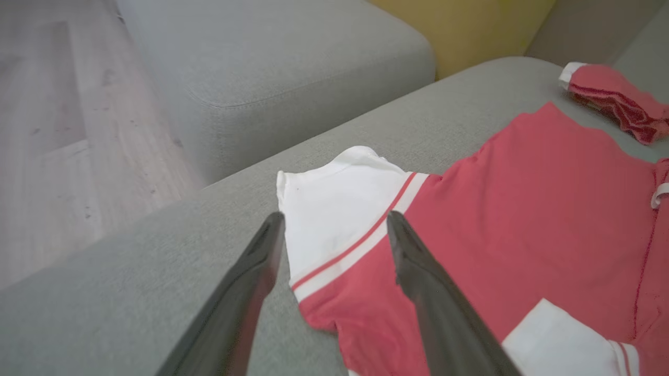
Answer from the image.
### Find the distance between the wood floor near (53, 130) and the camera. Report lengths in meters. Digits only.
0.791

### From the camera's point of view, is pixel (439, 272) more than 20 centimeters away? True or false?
false

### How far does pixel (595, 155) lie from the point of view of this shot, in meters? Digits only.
0.282

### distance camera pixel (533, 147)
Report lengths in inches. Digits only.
11.2

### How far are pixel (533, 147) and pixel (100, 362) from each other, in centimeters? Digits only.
43.3

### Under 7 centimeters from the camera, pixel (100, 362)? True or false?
false

